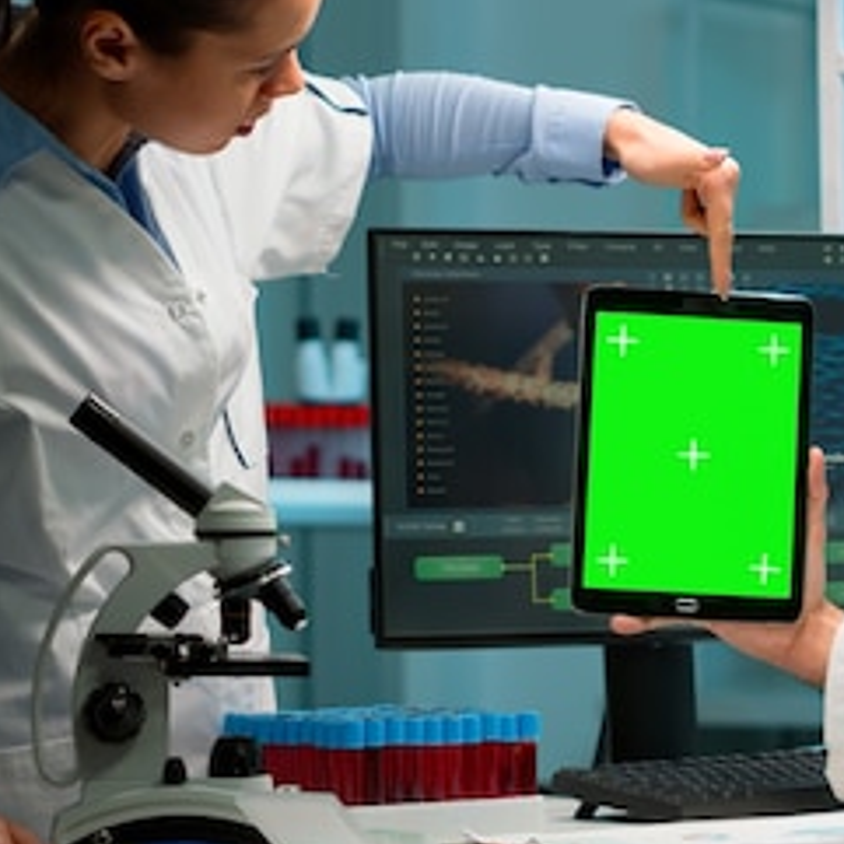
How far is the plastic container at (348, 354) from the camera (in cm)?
580.9
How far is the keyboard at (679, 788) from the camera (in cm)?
260.5
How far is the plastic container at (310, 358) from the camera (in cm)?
580.1
